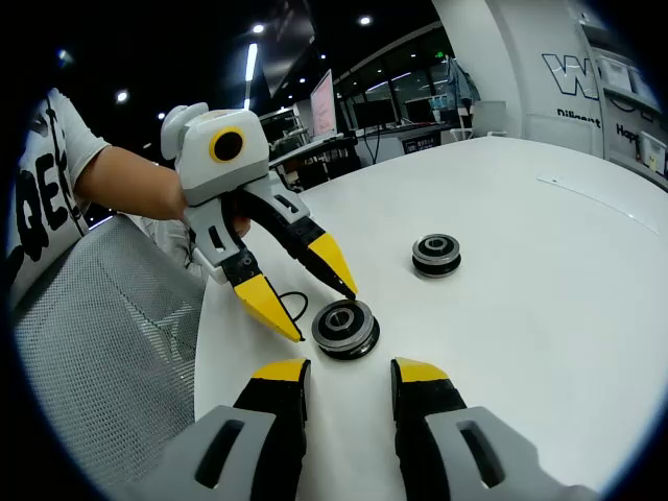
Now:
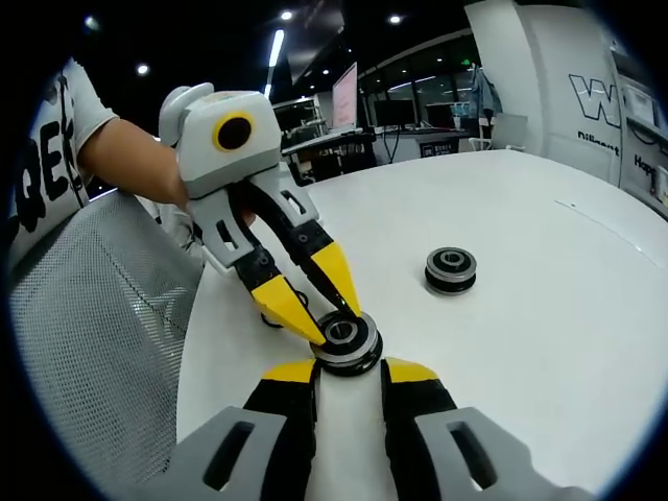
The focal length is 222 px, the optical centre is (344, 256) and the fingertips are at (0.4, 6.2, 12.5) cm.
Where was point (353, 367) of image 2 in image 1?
[352, 351]
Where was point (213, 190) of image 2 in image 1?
[209, 198]
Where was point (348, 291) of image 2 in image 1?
[345, 274]
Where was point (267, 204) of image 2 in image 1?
[262, 207]
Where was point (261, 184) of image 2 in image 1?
[255, 190]
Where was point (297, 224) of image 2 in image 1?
[292, 221]
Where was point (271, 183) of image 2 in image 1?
[264, 189]
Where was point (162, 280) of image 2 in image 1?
[166, 299]
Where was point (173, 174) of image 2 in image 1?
[173, 190]
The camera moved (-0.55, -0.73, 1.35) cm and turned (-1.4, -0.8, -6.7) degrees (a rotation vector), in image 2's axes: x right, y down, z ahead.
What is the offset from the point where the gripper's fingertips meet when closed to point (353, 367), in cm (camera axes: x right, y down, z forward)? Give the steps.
Same point in image 1: (352, 351)
Lens distortion: too large to triangulate
Depth ≈ 11.3 cm
Right of the camera ≈ 0.5 cm
Down from the camera ≈ 6.2 cm
Offset = (right, down, depth) − fingertips = (0.5, 6.2, 11.3) − (0.4, 6.2, 12.5) = (0.1, 0.0, -1.2) cm
Between the fingers? yes
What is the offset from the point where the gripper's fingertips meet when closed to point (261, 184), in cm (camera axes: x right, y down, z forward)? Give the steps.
Same point in image 1: (255, 190)
Lens distortion: small
Without the rotation = (255, 190) rotated by (1.4, 0.8, 6.7) degrees = (266, 175)
Parallax in y = 175 − 184 = -9 px, too small to triangulate
Depth ≈ 14.9 cm
Right of the camera ≈ -6.1 cm
Down from the camera ≈ -5.4 cm
Offset = (right, down, depth) − fingertips = (-6.1, -5.4, 14.9) − (0.4, 6.2, 12.5) = (-6.5, -11.6, 2.4) cm
Between the fingers? no
